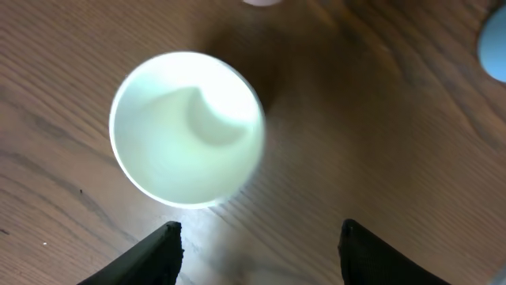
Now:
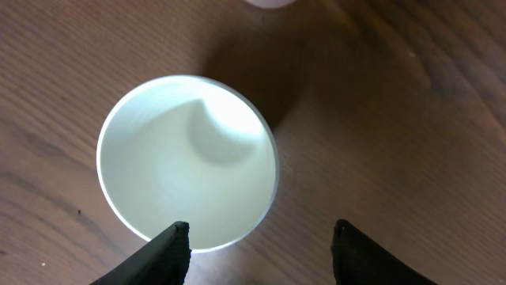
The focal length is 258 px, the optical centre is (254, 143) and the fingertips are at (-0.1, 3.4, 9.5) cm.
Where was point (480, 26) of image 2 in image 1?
[441, 26]
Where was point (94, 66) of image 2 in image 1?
[101, 55]
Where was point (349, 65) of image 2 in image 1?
[329, 56]
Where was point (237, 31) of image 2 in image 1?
[231, 26]
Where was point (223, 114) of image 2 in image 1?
[218, 100]
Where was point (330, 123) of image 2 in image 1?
[313, 107]
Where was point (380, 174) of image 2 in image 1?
[356, 154]
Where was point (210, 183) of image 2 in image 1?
[204, 161]
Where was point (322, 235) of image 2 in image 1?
[307, 213]
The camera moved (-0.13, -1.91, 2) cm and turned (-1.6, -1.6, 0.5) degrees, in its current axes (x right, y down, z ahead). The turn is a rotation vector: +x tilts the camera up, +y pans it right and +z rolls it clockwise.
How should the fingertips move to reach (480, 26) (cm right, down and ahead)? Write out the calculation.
Same point in image 1: (441, 26)
Lens distortion: small
With the camera's turn undone = (441, 26) rotated by (1.6, 1.6, -0.5) degrees = (454, 13)
Shift in x = 454 - 480 = -26 px
Pixels from centre = 454 - 254 = 200 px
Depth = (focal length * move right - pixels from centre * move ahead) / shift = (258 * (-0.13) - 200 * 2) / (-26) = (-33.54 - 400) / (-26) = -433.54 / (-26) = 16.7 cm
Right of the camera ≈ 14.8 cm
Down from the camera ≈ -7.6 cm
From the fingertips = (right, down, depth) - fingertips = (14.8, -7.6, 16.7) - (-0.1, 3.4, 9.5) = (14.9, -11.0, 7.2) cm
Between the fingers? no
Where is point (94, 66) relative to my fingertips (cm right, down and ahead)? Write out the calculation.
Same point in image 1: (101, 55)
Lens distortion: small
With the camera's turn undone = (101, 55) rotated by (1.6, 1.6, -0.5) degrees = (108, 50)
Shift in y = 50 - 66 = -16 px
Pixels from centre = 50 - 143 = -93 px
Depth = (focal length * move down - pixels from centre * move ahead) / shift = (258 * (-1.91) - (-93) * 2) / (-16) = (-492.78 - (-186)) / (-16) = -306.78 / (-16) = 19.2 cm
Right of the camera ≈ -12.1 cm
Down from the camera ≈ -5.8 cm
From the fingertips = (right, down, depth) - fingertips = (-12.1, -5.8, 19.2) - (-0.1, 3.4, 9.5) = (-12.0, -9.2, 9.7) cm
Between the fingers? no
